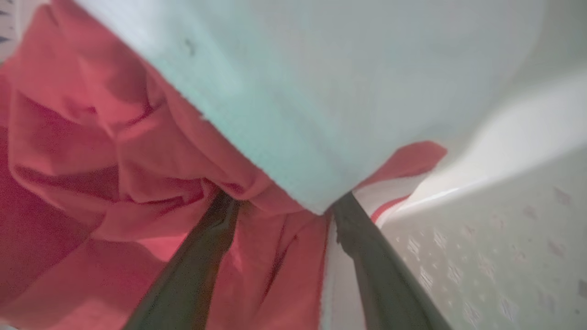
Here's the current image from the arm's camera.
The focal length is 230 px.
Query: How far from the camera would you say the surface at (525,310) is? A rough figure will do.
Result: 83 mm
